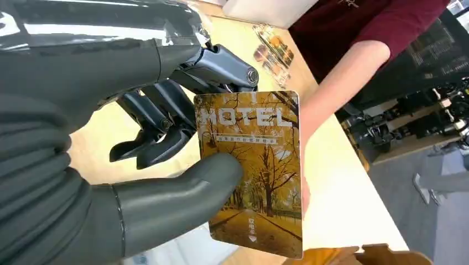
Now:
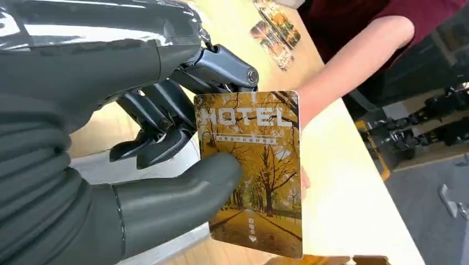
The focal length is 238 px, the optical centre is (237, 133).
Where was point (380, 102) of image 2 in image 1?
[361, 105]
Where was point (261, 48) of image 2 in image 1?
[263, 69]
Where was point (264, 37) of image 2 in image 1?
[265, 60]
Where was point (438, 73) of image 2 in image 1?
[409, 79]
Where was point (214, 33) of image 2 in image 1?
hidden
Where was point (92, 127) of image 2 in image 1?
hidden
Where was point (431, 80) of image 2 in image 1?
[403, 85]
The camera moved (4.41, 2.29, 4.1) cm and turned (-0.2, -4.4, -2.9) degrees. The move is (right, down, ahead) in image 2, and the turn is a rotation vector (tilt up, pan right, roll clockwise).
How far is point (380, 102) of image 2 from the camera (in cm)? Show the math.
In image 1: (361, 105)
Lens distortion: small
Corrected for the turn = (361, 105) rotated by (0.2, 4.4, 2.9) degrees = (387, 110)
Parallax in y = 110 − 102 = 8 px, too small to triangulate
Depth by eye ≈ 72.7 cm
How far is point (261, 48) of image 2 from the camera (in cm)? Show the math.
In image 1: (263, 69)
Lens distortion: small
Corrected for the turn = (263, 69) rotated by (0.2, 4.4, 2.9) degrees = (285, 69)
Parallax in x = 285 − 261 = 24 px
Pixels from centre = 285 − 237 = 48 px
Depth = (focal length × move right − pixels from centre × move ahead) ÷ parallax = (238 × 4.41 − 48 × 4.1) ÷ 24 = (1049.58 − 196.8) ÷ 24 = 852.78 ÷ 24 = 35.5 cm
